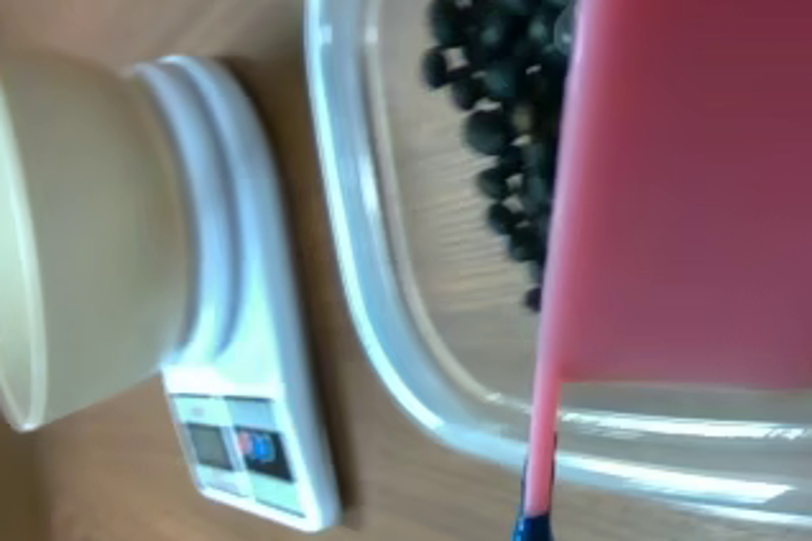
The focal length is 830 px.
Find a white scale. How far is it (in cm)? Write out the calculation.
Location: (238, 376)
Endpoints: (178, 58), (265, 517)
Size in the image = √((265 - 178)² + (517 - 58)²) = 467 px
Actual size ≈ 21.2 cm
Depth = focal length · actual size / size in the image = 830 · 21.2 / 467 = 37.7 cm
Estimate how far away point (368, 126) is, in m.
0.171
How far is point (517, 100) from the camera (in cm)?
16.5
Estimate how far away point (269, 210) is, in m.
0.344
